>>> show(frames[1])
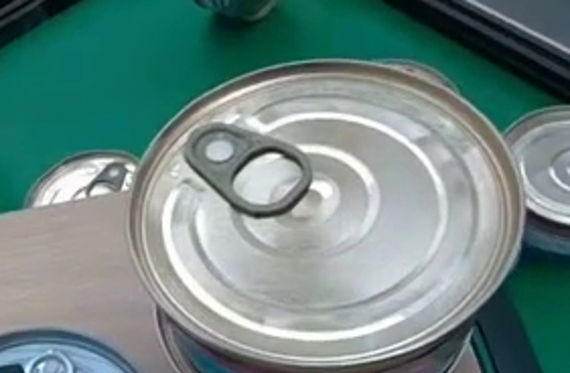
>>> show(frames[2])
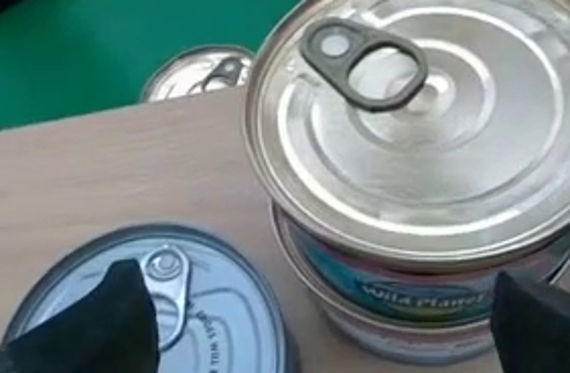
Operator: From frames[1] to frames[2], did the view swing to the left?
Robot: Yes.
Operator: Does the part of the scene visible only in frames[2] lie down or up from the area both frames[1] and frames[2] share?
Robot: Down.
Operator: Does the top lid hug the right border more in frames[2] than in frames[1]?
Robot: Yes.
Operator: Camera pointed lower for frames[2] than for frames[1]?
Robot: Yes.
